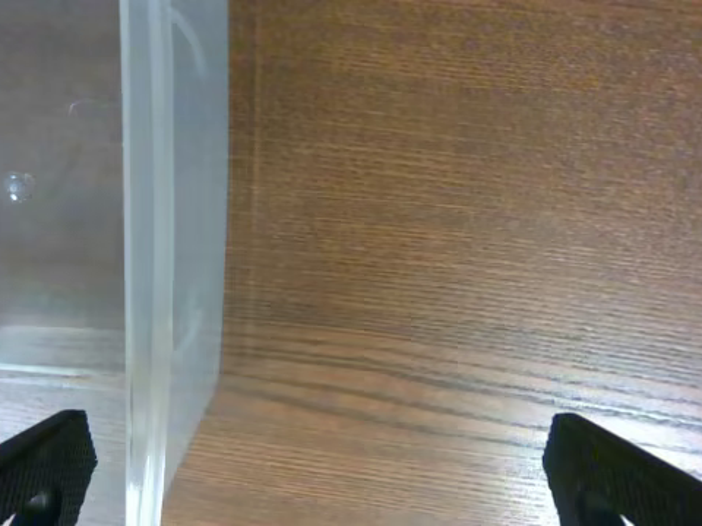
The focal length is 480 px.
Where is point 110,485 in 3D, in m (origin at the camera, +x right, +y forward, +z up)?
(-0.108, 0.204, -0.101)

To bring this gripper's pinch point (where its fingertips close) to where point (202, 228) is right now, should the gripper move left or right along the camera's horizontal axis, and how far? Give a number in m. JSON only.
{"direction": "left", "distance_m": 0.052}

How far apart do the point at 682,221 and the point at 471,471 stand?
0.417 ft

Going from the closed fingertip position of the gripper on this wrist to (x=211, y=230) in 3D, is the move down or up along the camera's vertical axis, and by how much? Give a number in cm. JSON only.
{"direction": "up", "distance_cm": 4.8}

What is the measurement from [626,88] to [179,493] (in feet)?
0.796

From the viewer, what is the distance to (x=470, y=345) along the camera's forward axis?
0.635 feet

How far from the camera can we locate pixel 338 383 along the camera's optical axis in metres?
0.196

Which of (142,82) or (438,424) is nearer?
(142,82)

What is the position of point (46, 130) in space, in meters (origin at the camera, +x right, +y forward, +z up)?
(-0.122, 0.179, 0.053)

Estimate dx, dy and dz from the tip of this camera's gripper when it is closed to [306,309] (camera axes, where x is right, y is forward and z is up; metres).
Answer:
(-0.010, 0.096, 0.016)

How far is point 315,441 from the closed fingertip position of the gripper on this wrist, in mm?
114

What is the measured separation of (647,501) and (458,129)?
138 millimetres

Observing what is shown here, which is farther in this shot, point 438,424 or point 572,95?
point 438,424

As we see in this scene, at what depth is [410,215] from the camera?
0.185m

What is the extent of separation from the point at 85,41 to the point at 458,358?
0.192 meters

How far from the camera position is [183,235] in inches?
7.33

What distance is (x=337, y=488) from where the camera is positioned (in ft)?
0.669

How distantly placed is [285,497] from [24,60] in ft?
0.687

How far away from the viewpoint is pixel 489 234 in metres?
0.186

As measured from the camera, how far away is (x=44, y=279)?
189 mm

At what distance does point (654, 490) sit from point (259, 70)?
168 mm

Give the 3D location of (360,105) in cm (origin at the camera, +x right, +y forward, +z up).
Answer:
(0.3, 17.8, 5.9)

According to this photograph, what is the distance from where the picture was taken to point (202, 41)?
0.174 meters

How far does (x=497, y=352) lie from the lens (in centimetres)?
19.4
